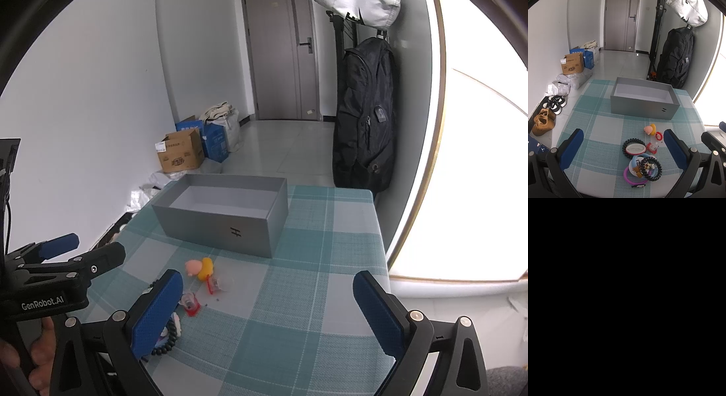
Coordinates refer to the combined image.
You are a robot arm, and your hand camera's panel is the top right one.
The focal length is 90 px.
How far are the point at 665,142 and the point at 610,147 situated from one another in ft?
0.421

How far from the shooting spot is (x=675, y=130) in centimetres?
22.4

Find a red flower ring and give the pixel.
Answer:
(658, 135)

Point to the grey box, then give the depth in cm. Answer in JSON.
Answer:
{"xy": [643, 108], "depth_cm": 22.8}

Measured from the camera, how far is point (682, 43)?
0.361 meters

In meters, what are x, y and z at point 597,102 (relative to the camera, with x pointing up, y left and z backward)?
(-0.011, 0.088, -0.275)

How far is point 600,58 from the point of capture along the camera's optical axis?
1732 millimetres

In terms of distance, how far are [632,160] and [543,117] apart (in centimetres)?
78.4

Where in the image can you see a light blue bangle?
[636,157]

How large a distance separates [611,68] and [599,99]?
1226 millimetres

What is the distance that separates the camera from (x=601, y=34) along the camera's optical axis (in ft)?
6.289

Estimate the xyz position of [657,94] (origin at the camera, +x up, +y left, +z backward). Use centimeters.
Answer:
(1.5, -10.5, -30.8)

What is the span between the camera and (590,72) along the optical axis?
1.117 m

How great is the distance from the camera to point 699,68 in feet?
1.228

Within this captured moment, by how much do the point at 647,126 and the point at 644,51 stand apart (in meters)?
2.431

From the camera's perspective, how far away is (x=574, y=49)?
3.271 ft

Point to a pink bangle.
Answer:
(630, 178)

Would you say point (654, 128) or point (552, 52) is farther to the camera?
point (552, 52)

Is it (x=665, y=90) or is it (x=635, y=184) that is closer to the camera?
(x=635, y=184)

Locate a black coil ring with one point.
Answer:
(651,169)

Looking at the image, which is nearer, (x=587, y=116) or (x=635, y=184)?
(x=635, y=184)

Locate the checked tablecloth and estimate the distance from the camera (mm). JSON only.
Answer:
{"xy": [598, 122], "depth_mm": 225}

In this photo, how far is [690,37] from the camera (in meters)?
0.353
